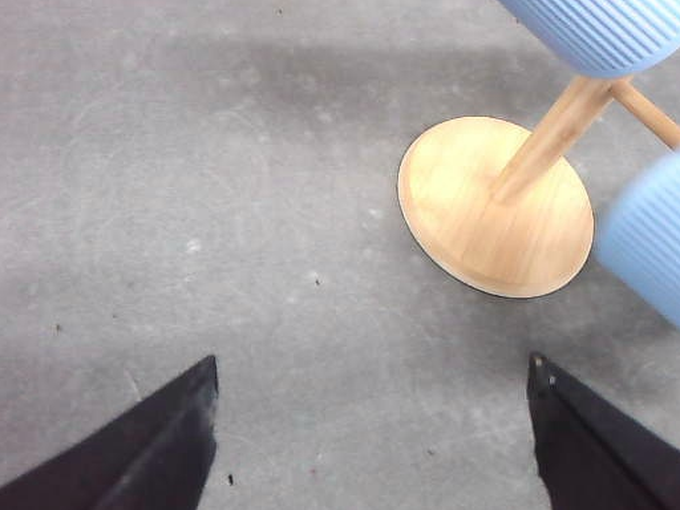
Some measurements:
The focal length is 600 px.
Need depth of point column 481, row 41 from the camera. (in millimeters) 535 mm
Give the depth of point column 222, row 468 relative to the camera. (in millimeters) 327 mm
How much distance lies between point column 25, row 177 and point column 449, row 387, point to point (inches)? 11.4 in
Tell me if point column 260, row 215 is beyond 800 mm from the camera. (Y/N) N
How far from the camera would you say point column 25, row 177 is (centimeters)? 38.0 cm
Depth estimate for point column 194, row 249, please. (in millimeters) 382 mm
